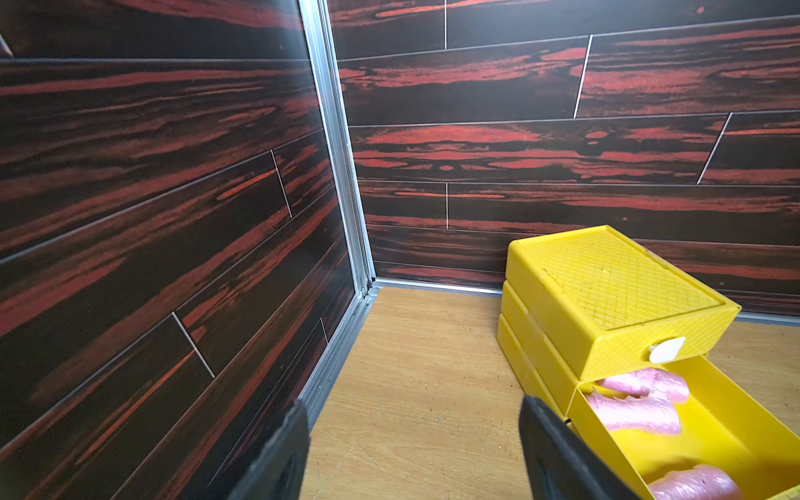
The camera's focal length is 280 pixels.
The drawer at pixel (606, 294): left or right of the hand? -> Right.
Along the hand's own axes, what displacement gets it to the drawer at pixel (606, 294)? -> Right 24.3 cm, down 11.1 cm and forward 22.5 cm.
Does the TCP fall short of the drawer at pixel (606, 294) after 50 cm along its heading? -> Nope.
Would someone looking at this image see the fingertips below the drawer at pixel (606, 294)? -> Yep.
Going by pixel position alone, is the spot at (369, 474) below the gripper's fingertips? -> Yep.
